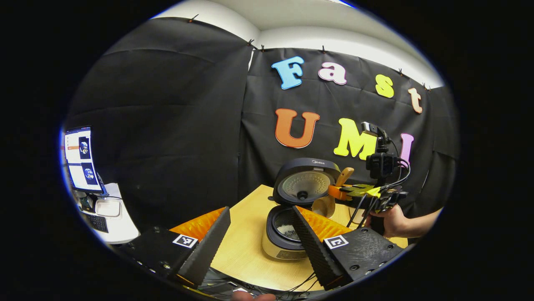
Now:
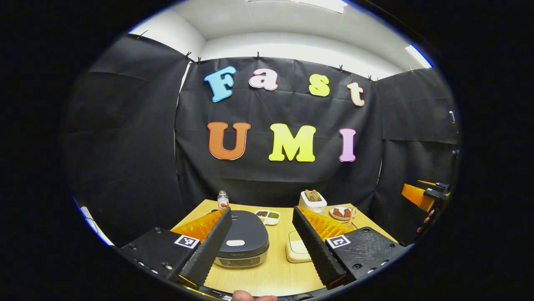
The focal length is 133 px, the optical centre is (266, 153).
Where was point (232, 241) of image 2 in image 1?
hidden
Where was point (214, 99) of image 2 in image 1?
[283, 86]
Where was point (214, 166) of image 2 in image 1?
[277, 152]
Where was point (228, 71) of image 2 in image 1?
[296, 61]
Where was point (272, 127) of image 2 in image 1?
[340, 121]
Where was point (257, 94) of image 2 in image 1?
[326, 86]
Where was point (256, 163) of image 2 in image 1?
[320, 154]
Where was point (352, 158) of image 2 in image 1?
[407, 164]
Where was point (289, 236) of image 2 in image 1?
hidden
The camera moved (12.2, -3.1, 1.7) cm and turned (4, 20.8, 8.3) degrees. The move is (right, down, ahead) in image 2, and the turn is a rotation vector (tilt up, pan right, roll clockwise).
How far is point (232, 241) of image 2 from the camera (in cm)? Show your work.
In image 1: hidden, so can't triangulate
Estimated depth ≈ 29.0 cm
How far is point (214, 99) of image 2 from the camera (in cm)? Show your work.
In image 1: (283, 86)
Lens distortion: too large to triangulate
Estimated depth ≈ 86.8 cm
